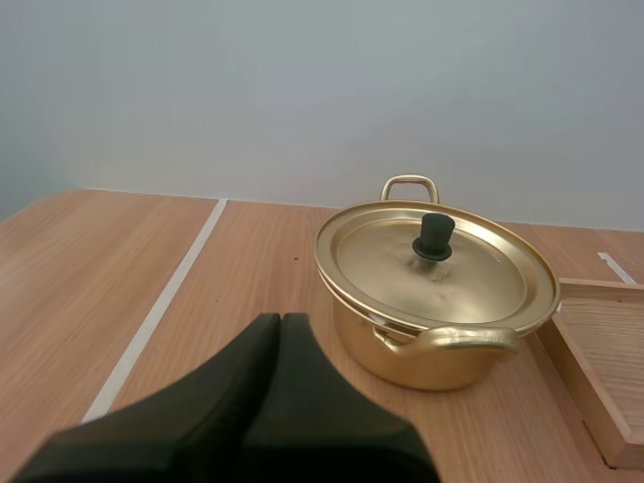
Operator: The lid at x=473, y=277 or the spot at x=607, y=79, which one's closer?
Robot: Closer: the lid at x=473, y=277
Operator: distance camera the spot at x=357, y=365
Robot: About 28.8 cm from the camera.
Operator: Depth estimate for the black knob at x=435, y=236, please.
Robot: I'd estimate 27.2 cm.
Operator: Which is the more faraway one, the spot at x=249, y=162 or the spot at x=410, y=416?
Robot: The spot at x=249, y=162 lies farther out.
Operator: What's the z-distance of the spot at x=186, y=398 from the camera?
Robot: That's 6.8 cm.
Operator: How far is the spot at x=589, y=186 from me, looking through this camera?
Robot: I'd estimate 47.0 cm.
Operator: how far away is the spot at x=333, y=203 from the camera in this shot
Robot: Close to 50.2 cm.
